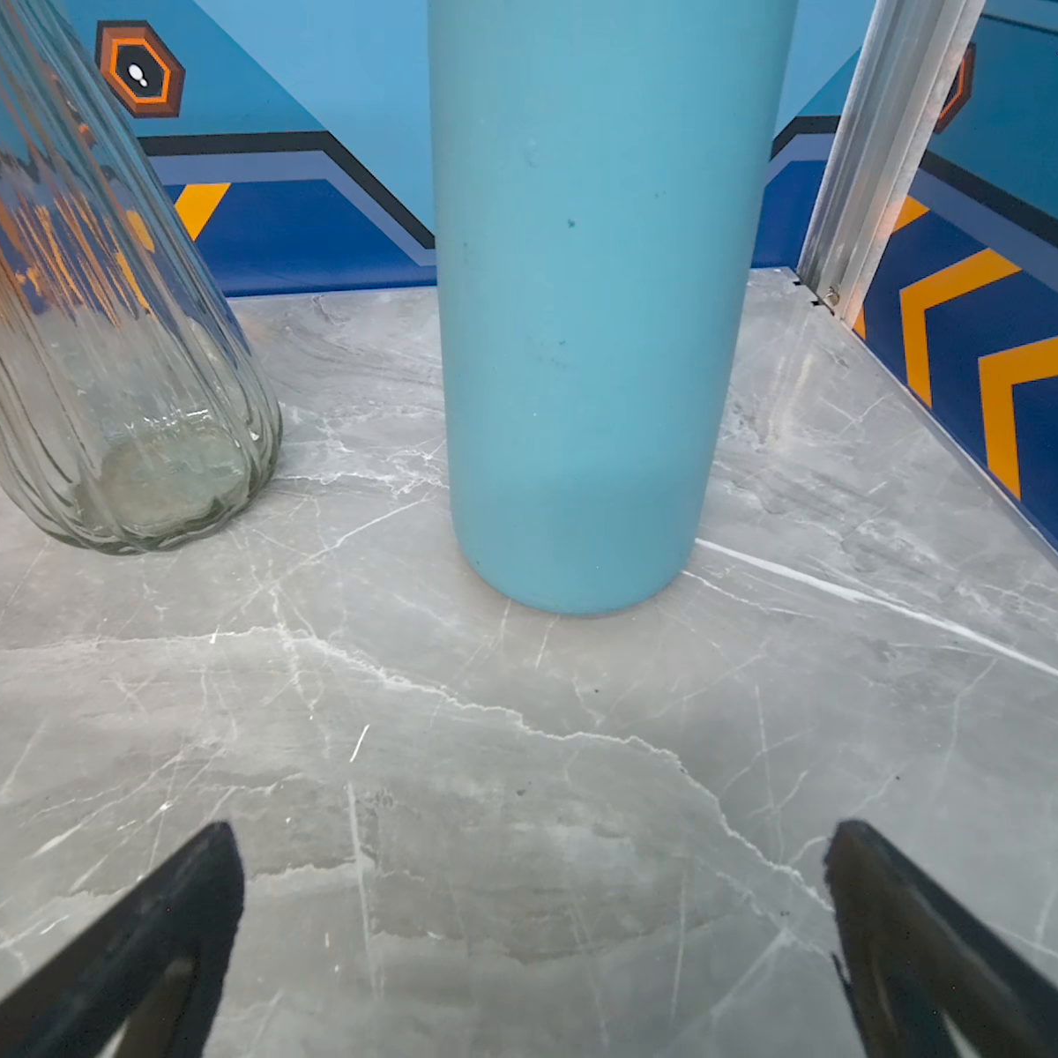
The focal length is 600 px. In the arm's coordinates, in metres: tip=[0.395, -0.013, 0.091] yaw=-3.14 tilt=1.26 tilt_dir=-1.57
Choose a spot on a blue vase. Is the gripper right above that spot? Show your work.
Blue vase: at (603, 108)
Spot straight below the gripper: (525, 966)
Error right in the picture ≈ 0.016 m
Error up in the picture ≈ 0.112 m
Picture right, in the arm's axes = (cos(yaw), sin(yaw)) = (cos(-3.14), sin(-3.14)) = (-1.000, -0.002)
Picture up, in the arm's axes = (-sin(yaw), cos(yaw)) = (0.002, -1.000)
Move = error right · picture right + error up · picture up = 0.016 · (-1.000, -0.002) + 0.112 · (0.002, -1.000) = (-0.016, -0.112) m
New position = tip + move = (0.395, -0.013) + (-0.016, -0.112) = (0.379, -0.125) m
Distance to move = √((-0.016)² + (-0.112)²) = 0.113 m
Lined up (within 0.02 m)? 0.113 ≥ 0.02, so no
